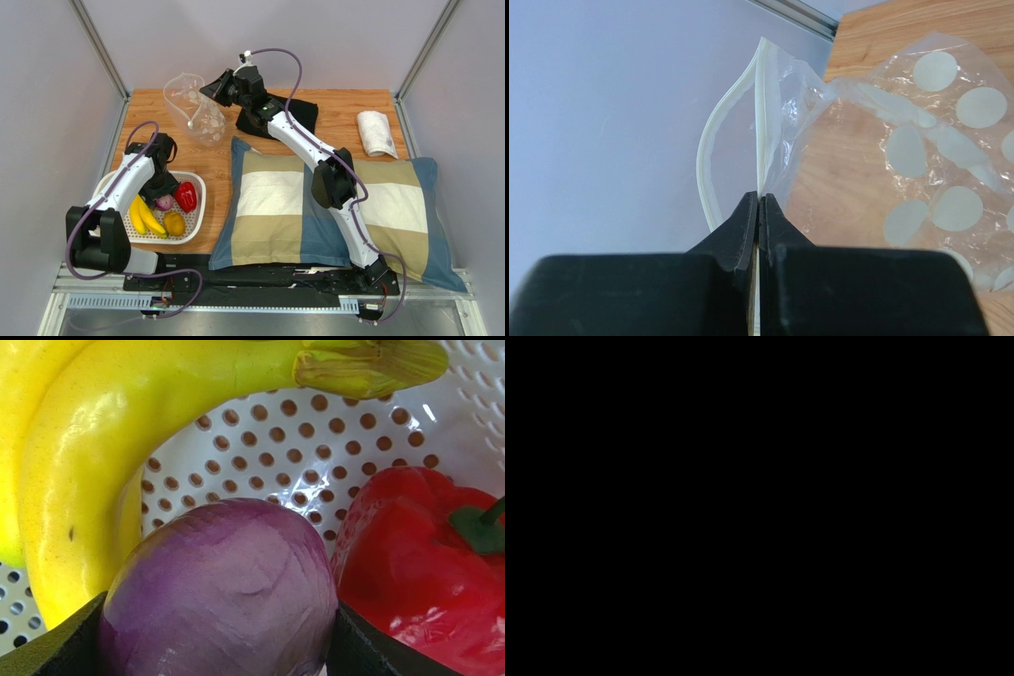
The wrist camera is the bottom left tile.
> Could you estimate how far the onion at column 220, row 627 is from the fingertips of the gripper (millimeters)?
44 millimeters
